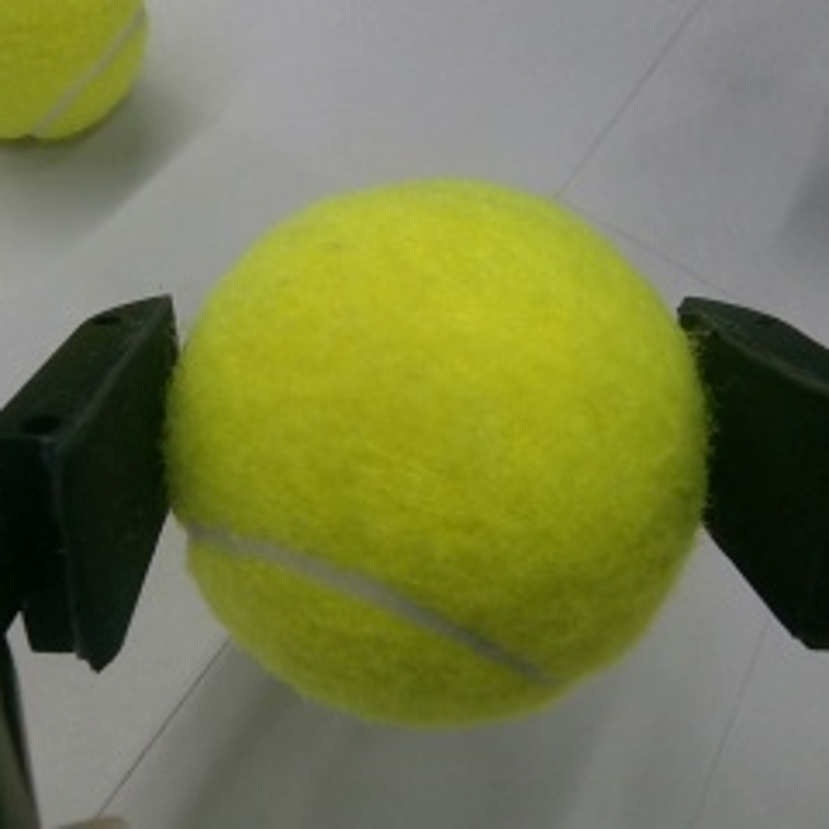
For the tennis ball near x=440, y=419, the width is 7cm.
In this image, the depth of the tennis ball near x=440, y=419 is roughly 8cm.
